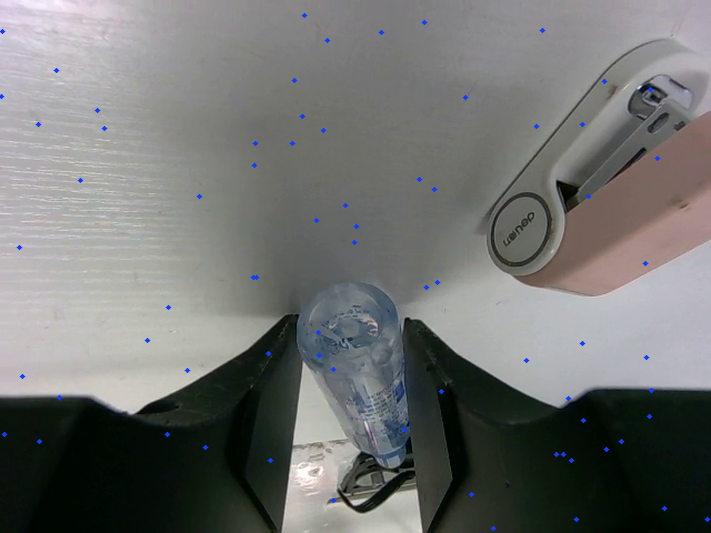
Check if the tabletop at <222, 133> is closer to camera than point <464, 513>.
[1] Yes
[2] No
[2]
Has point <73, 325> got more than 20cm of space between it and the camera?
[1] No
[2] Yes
[1]
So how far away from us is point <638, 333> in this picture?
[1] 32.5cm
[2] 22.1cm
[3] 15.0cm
[2]
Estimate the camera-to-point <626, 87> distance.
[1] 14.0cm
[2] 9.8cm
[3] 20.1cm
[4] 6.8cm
[2]
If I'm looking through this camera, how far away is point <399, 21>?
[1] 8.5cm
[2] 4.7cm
[1]
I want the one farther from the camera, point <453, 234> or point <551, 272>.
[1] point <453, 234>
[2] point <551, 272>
[1]
